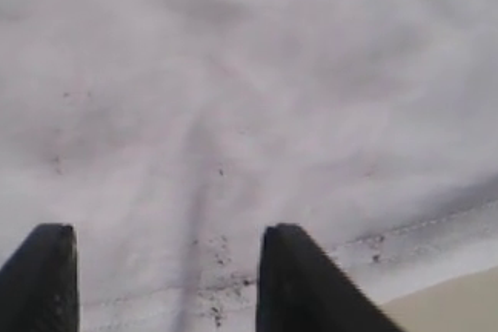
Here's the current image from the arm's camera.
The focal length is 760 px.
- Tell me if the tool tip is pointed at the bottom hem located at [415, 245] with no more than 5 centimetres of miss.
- No
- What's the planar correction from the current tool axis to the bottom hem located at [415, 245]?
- In the gripper's frame, pointing the fingers straight at the bottom hem located at [415, 245] calls for a shift of 7.4 centimetres right and 5.4 centimetres down.
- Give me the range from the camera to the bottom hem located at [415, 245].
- The distance between the camera and the bottom hem located at [415, 245] comes out to 22.3 centimetres.
